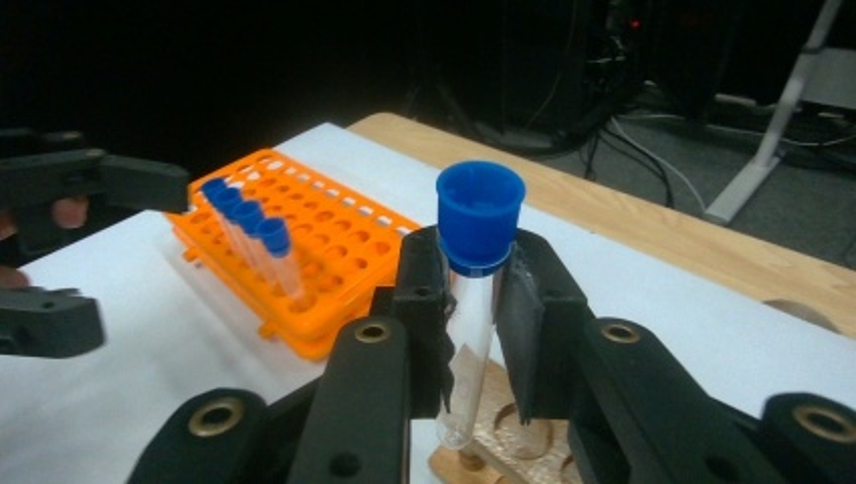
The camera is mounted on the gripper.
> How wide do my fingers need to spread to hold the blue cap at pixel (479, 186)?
13 mm
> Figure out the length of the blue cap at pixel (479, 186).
20 mm
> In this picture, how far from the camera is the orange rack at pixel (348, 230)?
341 mm
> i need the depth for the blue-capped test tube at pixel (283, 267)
254 mm
